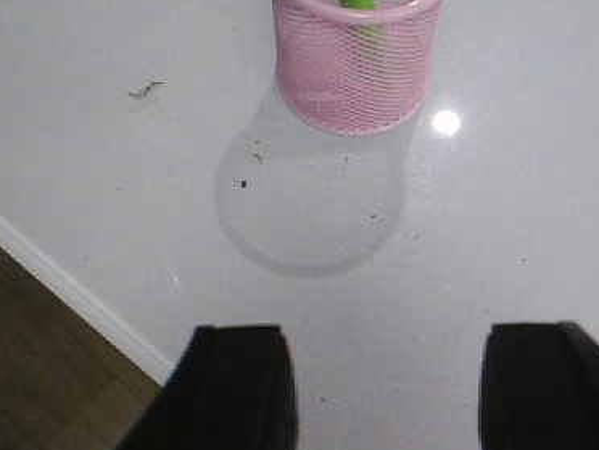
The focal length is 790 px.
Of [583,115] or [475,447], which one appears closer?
[475,447]

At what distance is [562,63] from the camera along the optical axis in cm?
41.7

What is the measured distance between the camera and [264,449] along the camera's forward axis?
0.095 meters

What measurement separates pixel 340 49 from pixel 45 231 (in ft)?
0.529

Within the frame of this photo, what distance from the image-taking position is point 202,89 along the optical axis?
413 millimetres

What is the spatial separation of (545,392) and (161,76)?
1.139 feet

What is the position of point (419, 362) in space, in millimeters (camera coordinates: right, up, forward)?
(53, -60, 351)

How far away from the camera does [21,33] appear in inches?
16.87

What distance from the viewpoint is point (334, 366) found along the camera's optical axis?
35.2 centimetres

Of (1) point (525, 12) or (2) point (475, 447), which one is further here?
(1) point (525, 12)

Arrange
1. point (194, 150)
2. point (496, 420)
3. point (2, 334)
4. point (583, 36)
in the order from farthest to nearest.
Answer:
point (2, 334) → point (583, 36) → point (194, 150) → point (496, 420)

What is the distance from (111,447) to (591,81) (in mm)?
851

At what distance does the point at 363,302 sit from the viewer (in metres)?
0.364

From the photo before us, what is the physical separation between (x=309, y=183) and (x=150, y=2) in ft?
0.464

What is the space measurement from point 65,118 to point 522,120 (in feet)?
0.762

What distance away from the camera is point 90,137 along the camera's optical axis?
402mm

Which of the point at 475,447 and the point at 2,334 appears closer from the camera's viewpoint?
the point at 475,447

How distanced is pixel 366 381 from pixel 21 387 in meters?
0.866

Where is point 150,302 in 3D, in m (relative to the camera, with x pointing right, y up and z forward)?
(-0.066, -0.034, 0.366)

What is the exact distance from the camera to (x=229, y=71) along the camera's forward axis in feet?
1.369

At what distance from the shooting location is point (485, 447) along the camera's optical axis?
114 mm

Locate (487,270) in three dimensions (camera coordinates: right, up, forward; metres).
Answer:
(0.088, -0.021, 0.369)

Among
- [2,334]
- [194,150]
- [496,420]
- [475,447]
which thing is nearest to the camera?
[496,420]
